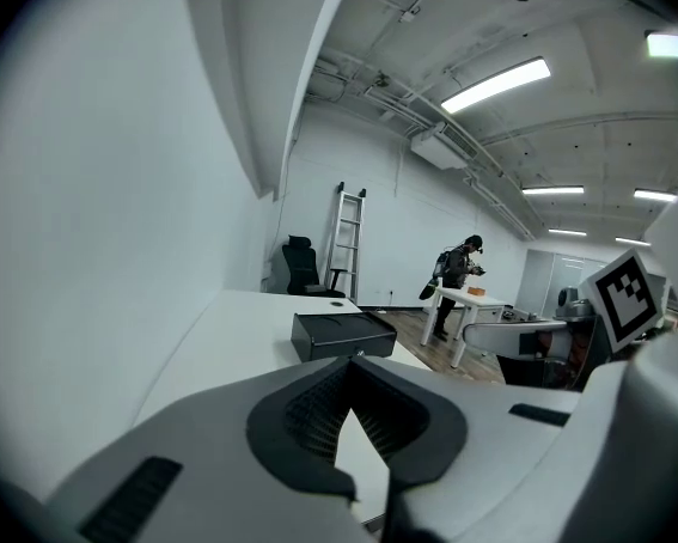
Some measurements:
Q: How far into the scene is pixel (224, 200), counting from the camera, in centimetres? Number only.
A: 58.8
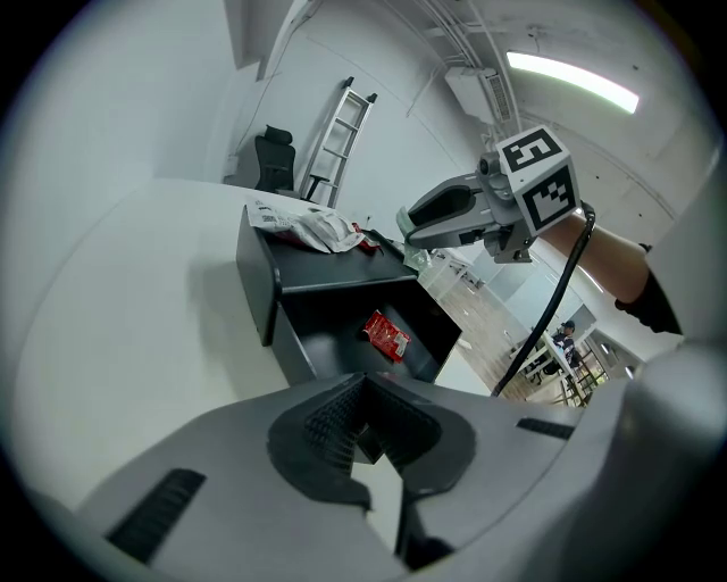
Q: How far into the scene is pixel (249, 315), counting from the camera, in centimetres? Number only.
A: 16.6
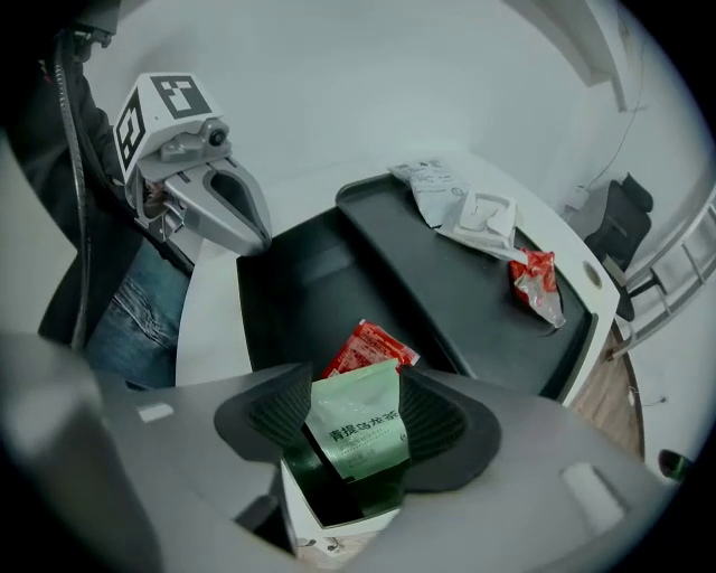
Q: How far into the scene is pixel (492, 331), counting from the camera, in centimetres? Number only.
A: 8.7
